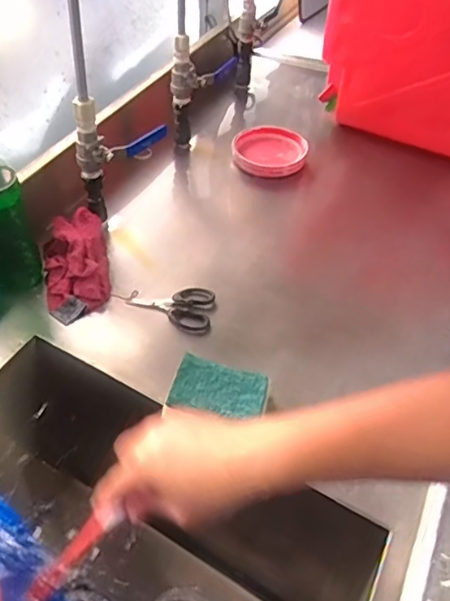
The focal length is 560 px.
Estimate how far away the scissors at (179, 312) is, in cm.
69.5
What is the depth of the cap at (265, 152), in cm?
93.2
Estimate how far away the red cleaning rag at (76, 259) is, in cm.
74.0
